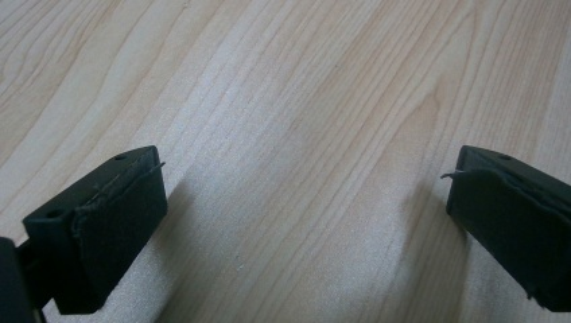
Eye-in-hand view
depth excess of the spot at pixel (205, 69) over the spot at pixel (135, 201) ... 4.6 cm.
nearer the camera, the spot at pixel (205, 267) or the spot at pixel (358, 100) ... The spot at pixel (205, 267).
the spot at pixel (139, 97) depth estimate ... 11.2 cm.
Euclidean the spot at pixel (162, 264)–the spot at pixel (139, 97) ... 6.3 cm.
